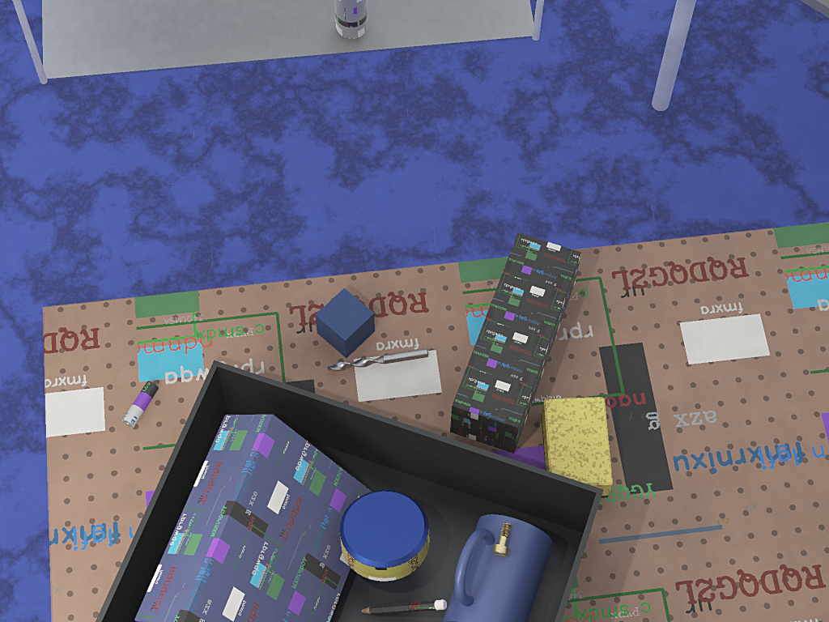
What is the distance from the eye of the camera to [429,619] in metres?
1.616

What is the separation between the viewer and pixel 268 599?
1514mm

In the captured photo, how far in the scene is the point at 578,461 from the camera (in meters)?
1.652

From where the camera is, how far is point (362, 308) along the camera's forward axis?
172.4 centimetres

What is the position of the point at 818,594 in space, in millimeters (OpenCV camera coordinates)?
(403, 282, 1634)

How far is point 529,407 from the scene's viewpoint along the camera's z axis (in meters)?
1.710

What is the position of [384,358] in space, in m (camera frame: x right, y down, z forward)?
(-0.032, 0.050, 1.736)

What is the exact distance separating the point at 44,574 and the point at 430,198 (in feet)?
2.722

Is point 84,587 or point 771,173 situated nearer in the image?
point 84,587

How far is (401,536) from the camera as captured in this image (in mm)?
1549

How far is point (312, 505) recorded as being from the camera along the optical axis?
1562 millimetres

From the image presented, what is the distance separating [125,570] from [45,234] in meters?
1.160

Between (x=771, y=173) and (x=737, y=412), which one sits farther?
(x=771, y=173)

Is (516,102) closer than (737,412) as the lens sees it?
No

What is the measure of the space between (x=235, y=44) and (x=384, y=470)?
1241mm

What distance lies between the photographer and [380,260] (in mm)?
2557

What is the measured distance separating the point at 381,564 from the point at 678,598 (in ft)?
1.029
